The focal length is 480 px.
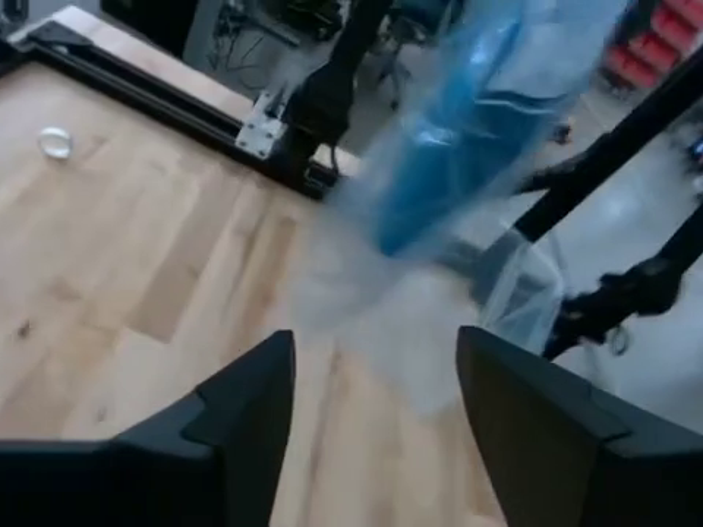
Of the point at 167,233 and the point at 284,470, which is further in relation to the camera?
the point at 167,233

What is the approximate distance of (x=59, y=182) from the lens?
51.0 cm

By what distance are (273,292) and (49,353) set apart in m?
0.240

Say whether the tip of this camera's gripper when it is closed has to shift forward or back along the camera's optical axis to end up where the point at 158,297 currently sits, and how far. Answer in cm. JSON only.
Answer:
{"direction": "forward", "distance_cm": 37.1}

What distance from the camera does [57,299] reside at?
427mm

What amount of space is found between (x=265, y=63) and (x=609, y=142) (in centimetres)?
249.0

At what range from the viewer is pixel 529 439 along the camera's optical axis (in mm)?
75

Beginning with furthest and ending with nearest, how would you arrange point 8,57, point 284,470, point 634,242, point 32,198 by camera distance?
point 634,242
point 8,57
point 32,198
point 284,470

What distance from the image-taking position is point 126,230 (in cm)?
51.3

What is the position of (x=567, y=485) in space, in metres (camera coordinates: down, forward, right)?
(0.031, 0.066, 0.030)

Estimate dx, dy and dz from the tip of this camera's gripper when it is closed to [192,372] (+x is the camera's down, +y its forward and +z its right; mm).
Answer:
(84, 338, -159)

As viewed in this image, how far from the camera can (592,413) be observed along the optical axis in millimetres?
66

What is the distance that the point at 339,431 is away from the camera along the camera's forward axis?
48.7 cm

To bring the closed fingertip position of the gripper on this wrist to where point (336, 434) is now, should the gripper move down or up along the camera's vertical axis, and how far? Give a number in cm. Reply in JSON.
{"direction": "down", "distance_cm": 15.5}

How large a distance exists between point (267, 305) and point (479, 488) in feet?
1.042

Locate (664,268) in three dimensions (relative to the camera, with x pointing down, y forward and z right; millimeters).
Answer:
(8, 767, 499)

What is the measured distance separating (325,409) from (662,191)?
4925mm

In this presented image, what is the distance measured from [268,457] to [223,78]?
2.601 metres

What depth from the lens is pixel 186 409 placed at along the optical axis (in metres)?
0.066

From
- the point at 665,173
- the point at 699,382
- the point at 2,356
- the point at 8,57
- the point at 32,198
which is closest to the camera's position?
the point at 2,356

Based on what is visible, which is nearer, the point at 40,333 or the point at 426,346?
the point at 40,333

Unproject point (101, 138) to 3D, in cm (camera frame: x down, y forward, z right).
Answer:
(-15.7, 58.5, -31.4)

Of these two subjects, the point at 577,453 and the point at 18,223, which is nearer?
the point at 577,453

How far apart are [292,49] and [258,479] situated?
10.893ft

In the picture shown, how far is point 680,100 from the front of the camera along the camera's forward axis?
596 millimetres

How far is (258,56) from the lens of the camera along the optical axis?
2.770 metres

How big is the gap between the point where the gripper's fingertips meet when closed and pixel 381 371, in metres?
0.476
